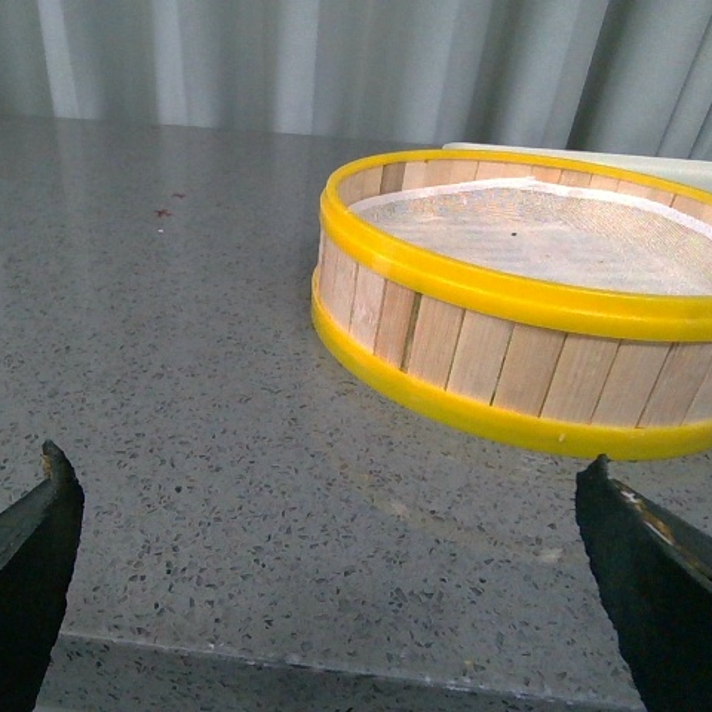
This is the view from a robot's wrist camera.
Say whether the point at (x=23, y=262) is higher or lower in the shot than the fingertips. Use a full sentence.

In the shot, the point at (x=23, y=262) appears higher than the fingertips.

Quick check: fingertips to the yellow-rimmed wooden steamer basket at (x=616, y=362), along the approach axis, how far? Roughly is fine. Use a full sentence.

The approach-axis offset between the TCP and the yellow-rimmed wooden steamer basket at (x=616, y=362) is 10 cm.

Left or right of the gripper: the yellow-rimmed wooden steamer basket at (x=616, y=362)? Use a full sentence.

In the photo, the yellow-rimmed wooden steamer basket at (x=616, y=362) is found to the right of the gripper.

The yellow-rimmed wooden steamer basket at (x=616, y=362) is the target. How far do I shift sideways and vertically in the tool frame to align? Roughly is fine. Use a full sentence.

In the gripper's own frame, pointing the fingers straight at the yellow-rimmed wooden steamer basket at (x=616, y=362) calls for a shift of 11 cm to the right and 3 cm down.

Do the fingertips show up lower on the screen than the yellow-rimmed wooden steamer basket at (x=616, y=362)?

Yes.

